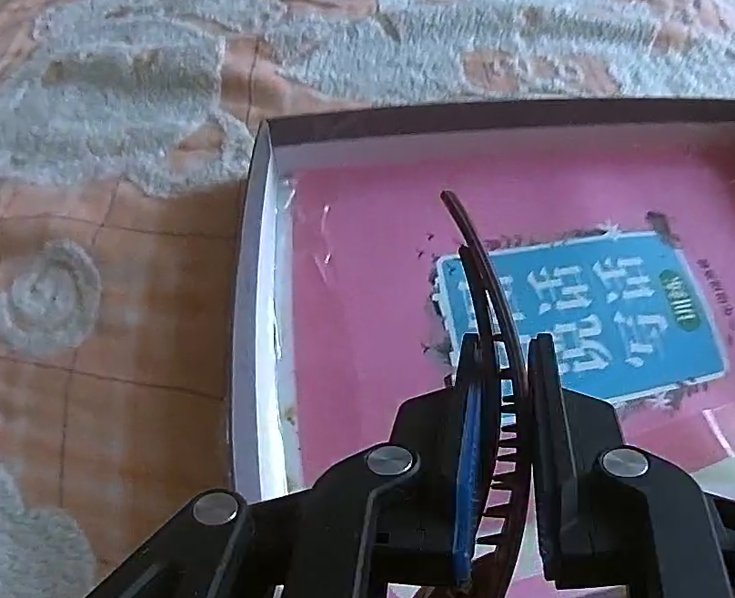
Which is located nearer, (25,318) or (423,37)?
(25,318)

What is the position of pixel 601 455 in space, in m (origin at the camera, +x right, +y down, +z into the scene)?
(0.034, 0.024, 0.077)

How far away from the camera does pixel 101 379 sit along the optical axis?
0.763ft

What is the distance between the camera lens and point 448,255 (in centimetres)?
25.8

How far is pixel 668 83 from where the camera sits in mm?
328

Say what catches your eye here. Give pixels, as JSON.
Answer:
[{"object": "brown toothed hair clip", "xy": [497, 332]}]

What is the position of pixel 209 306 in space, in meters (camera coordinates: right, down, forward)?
(-0.073, 0.005, 0.250)

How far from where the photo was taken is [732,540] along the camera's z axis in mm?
63

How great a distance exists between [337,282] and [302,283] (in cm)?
1.6

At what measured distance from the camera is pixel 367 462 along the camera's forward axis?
84 mm

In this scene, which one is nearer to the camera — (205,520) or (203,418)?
(205,520)

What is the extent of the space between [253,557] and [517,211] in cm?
23.1

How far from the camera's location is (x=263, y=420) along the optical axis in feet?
0.696

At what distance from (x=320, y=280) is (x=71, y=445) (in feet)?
0.460

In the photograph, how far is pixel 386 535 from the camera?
0.075 metres

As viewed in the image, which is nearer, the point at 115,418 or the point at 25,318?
the point at 115,418

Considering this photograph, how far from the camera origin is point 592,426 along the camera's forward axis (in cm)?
8.7

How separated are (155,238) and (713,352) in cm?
27.4
